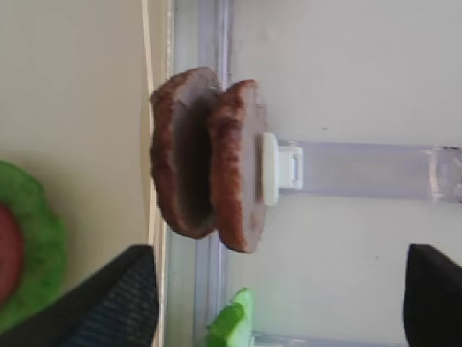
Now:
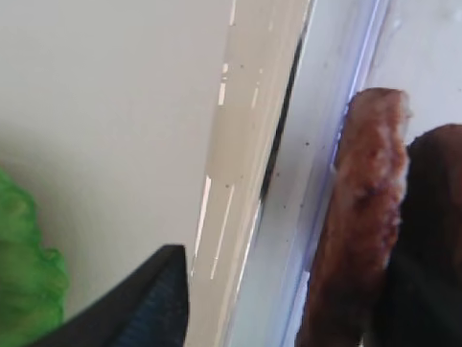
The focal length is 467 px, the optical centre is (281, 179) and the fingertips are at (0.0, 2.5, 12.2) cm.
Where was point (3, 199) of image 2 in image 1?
[26, 187]
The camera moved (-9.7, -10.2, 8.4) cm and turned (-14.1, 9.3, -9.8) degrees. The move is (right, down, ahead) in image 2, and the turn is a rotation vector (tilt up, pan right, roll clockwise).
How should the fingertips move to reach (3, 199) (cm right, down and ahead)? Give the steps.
In image 1: (26, 187)
Lens distortion: small
Without the rotation = (26, 187) rotated by (14.1, -9.3, 9.8) degrees = (-83, 6)
Disparity in y = 6 - 199 = -193 px
Pixels from centre = 6 - 179 = -173 px
Depth = (focal length * move down - pixels from centre * move ahead) / disparity = (467 * (-10.2) - (-173) * 8.4) / (-193) = (-4763.4 - (-1453.2)) / (-193) = -3310.2 / (-193) = 17.2 cm
Right of the camera: about -10.1 cm
Down from the camera: about 0.8 cm
From the fingertips = (right, down, depth) - fingertips = (-10.1, 0.8, 17.2) - (0.0, 2.5, 12.2) = (-10.1, -1.7, 5.0) cm
Would closing now pinch that exact spot? no
